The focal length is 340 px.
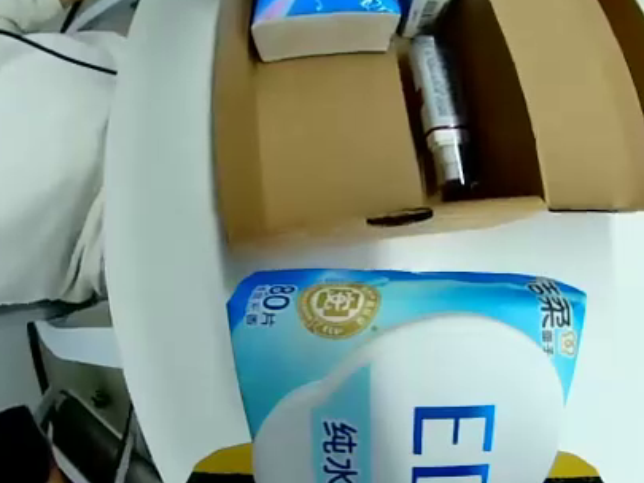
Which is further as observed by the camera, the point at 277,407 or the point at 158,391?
the point at 158,391

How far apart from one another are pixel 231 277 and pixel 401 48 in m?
0.22

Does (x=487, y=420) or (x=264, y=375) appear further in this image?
(x=264, y=375)

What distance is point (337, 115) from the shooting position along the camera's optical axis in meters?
0.23

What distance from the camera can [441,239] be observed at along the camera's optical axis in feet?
0.74

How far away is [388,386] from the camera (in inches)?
2.40

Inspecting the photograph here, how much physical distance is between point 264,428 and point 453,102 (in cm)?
21.4

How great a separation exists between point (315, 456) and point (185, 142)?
0.24 metres

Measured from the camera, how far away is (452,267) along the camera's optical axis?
0.739 feet

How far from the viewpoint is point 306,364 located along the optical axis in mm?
71

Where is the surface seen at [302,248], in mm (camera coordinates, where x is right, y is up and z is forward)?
(-13, -5, 230)

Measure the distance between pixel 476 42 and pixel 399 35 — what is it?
0.08 m

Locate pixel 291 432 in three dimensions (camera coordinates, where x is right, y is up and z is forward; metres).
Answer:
(-0.008, -0.041, 0.064)

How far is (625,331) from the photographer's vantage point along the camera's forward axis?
213 millimetres

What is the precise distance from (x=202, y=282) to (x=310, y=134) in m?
0.13

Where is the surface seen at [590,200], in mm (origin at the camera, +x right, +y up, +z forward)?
(144, 30, 141)

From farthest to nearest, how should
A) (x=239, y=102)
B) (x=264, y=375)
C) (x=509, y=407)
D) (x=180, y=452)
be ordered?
(x=180, y=452) > (x=239, y=102) > (x=264, y=375) > (x=509, y=407)

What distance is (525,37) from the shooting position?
0.474 ft

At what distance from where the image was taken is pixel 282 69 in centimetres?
23.6

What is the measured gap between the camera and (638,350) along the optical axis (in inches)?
8.27

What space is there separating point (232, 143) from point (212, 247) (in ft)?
0.29

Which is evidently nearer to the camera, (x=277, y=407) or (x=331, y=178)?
(x=277, y=407)

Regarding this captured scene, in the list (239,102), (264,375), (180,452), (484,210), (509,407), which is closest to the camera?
(509,407)
